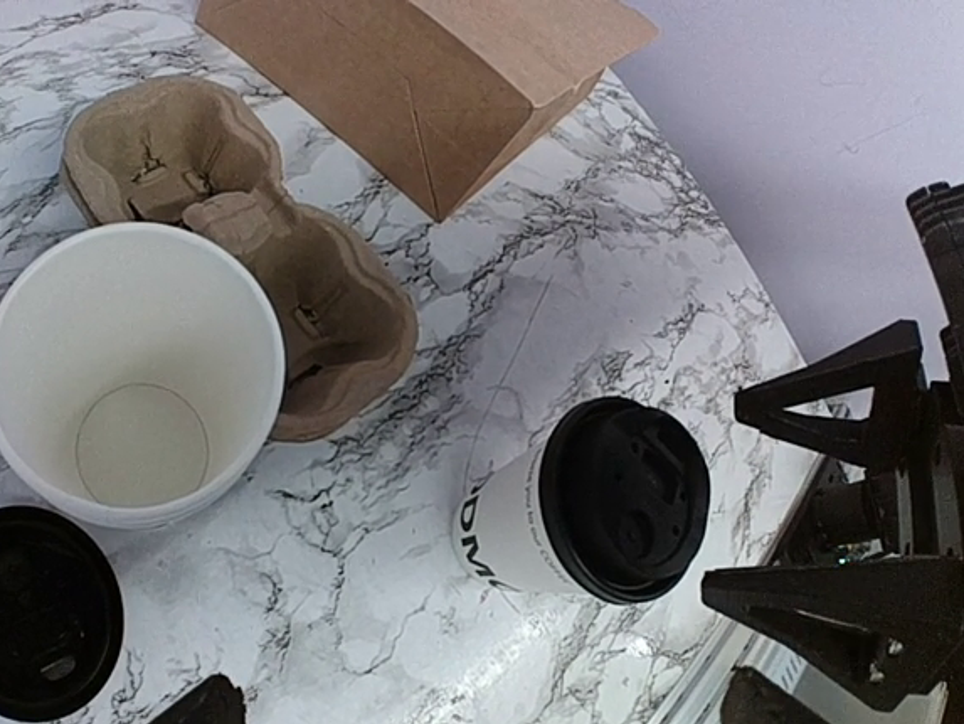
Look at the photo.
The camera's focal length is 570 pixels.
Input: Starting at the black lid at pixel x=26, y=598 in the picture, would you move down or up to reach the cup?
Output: up
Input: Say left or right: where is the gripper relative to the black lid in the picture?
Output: right
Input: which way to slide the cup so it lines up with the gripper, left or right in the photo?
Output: right
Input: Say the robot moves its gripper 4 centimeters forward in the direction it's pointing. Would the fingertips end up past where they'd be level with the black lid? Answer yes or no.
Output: no
